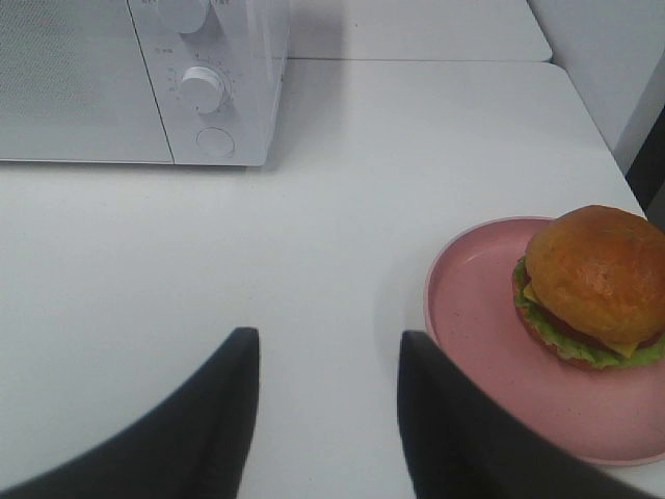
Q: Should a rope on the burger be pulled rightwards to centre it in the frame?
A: no
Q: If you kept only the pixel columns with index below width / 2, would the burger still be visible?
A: no
